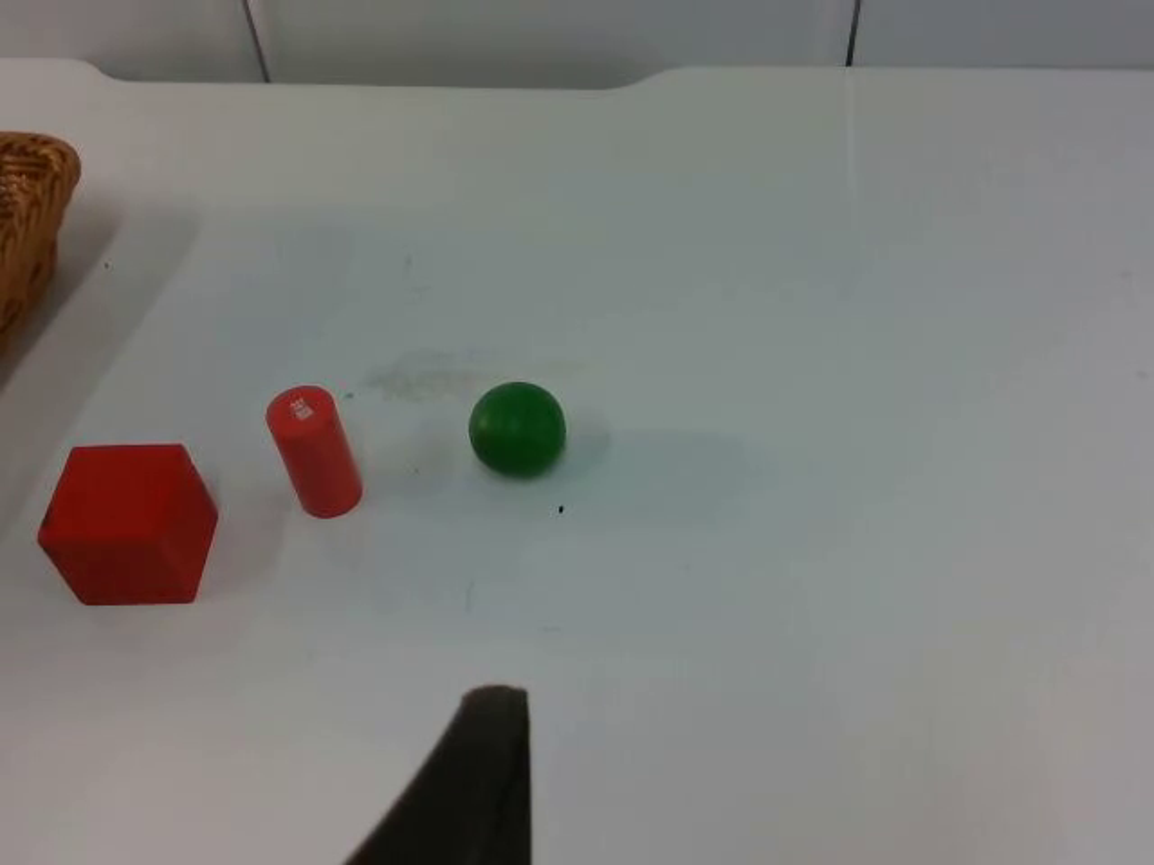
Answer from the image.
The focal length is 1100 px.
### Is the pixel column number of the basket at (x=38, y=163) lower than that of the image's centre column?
Yes.

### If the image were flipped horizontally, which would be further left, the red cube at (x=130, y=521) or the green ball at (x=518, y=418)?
The green ball.

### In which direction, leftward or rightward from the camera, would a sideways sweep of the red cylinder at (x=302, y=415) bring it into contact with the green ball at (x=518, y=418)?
Rightward.

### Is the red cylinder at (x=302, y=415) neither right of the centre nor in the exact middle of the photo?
Yes.

